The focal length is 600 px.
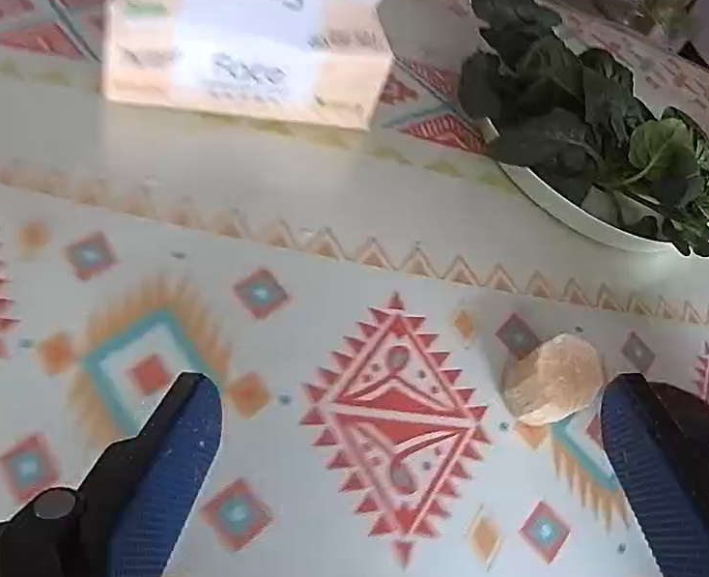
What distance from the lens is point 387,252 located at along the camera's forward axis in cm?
26.6

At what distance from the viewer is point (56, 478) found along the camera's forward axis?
0.556 ft

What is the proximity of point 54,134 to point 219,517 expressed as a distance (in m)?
0.19

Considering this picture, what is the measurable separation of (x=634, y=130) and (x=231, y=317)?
0.774 feet

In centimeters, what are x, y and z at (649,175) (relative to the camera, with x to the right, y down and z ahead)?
(16.1, -5.9, 29.2)

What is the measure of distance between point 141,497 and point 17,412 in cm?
12.5

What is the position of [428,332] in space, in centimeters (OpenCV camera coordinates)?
(3.1, 1.9, 24.7)

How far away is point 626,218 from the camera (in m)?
0.30

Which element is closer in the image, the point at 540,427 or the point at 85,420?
the point at 85,420

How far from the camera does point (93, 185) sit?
0.24 meters

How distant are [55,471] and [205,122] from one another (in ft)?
0.59

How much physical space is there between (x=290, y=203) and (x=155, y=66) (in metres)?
0.09

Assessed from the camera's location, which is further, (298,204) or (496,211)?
(496,211)

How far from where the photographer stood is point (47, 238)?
8.55 inches

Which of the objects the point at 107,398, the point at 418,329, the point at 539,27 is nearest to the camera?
the point at 107,398

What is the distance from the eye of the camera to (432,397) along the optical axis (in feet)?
0.75

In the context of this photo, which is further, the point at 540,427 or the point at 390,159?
the point at 390,159

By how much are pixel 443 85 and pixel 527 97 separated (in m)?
0.07

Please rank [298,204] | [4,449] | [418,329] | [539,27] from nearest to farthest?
1. [4,449]
2. [418,329]
3. [298,204]
4. [539,27]

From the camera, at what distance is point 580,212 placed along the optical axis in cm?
29.3

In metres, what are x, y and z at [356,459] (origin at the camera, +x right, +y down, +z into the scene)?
(0.000, 0.061, 0.205)

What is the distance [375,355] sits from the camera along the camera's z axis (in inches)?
9.16

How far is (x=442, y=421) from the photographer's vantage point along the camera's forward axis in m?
0.22
